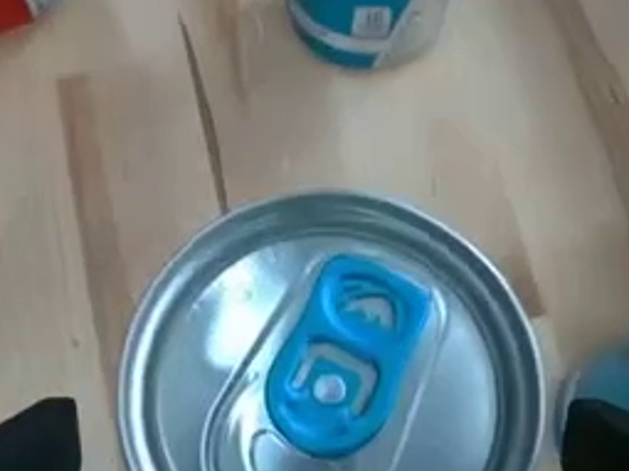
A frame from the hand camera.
If I'm looking through this camera, how far away is the blue-tabbed can near (331, 400) (inches)? A rough figure will do. About 4 inches.
The surface at (445, 35) vs the surface at (393, 445), which is nearer the lens? The surface at (393, 445).
how far away is the surface at (314, 99) from the camera in this shot
(Unit: inches) A rough figure will do. About 10 inches.
Distance from camera: which is greater, the surface at (353, 454) or the surface at (60, 18)? The surface at (60, 18).
i need the depth for the surface at (427, 203)
(Unit: inches) A rough figure will do. About 10 inches.
How much distance lies between the surface at (445, 35) and the blue-tabbed can near (331, 400), point to point (inches)? A rough figure will do. About 8 inches.
From where this photo was taken, how far away is the surface at (107, 191) (inches)? A rough figure will do. About 10 inches.
